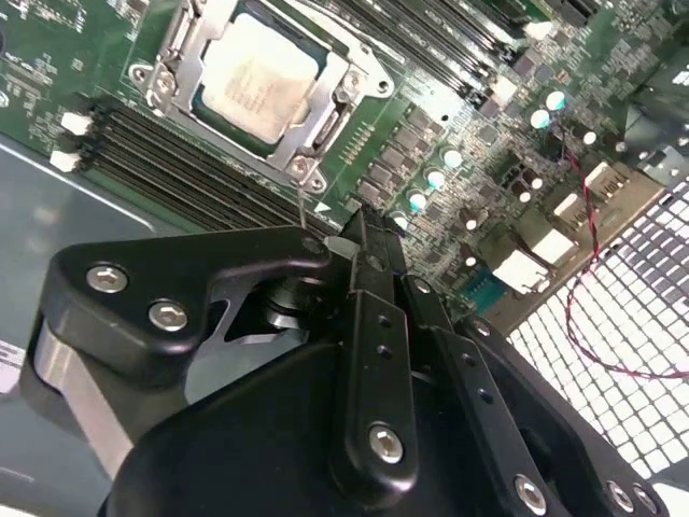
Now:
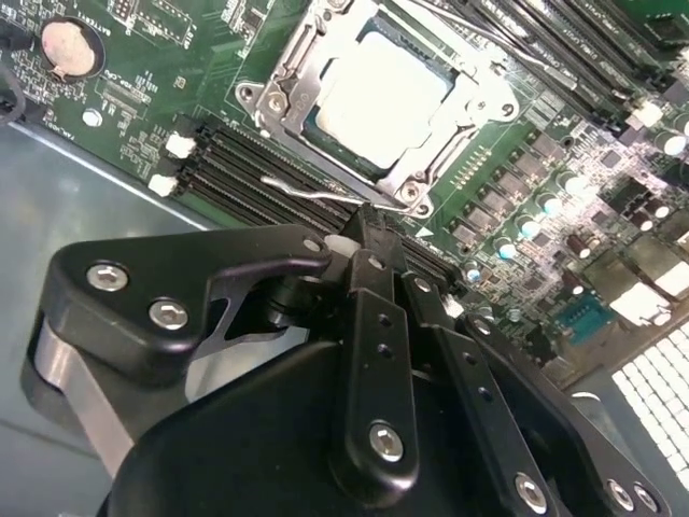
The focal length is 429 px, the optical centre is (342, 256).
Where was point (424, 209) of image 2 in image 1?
[319, 184]
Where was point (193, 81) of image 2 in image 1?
[89, 63]
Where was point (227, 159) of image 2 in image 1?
[128, 138]
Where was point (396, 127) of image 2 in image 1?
[277, 104]
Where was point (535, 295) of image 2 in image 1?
[437, 269]
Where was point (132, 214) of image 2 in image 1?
[43, 191]
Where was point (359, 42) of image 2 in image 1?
[232, 23]
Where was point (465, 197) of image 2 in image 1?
[356, 172]
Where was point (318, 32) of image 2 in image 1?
[195, 15]
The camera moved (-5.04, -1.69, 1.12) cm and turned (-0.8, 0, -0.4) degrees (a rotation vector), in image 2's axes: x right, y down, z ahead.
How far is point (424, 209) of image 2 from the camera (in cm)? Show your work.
Same point in image 1: (319, 184)
Lens distortion: small
With the camera's turn undone = (319, 184) rotated by (0.8, 0, 0.4) degrees = (319, 178)
Parallax in x = 319 - 424 = -105 px
Pixels from centre = 319 - 342 = -23 px
Depth = (focal length * move right - pixels from centre * move ahead) / parallax = (429 * (-5.04) - (-23) * 1.12) / (-105) = (-2162.16 - (-25.76)) / (-105) = -2136.4 / (-105) = 20.3 cm
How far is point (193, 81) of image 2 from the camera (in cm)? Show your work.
Same point in image 1: (89, 63)
Lens distortion: small
With the camera's turn undone = (89, 63) rotated by (0.8, 0, 0.4) degrees = (89, 54)
Parallax in x = 89 - 193 = -104 px
Pixels from centre = 89 - 342 = -253 px
Depth = (focal length * move right - pixels from centre * move ahead) / parallax = (429 * (-5.04) - (-253) * 1.12) / (-104) = (-2162.16 - (-283.36)) / (-104) = -1878.8 / (-104) = 18.1 cm
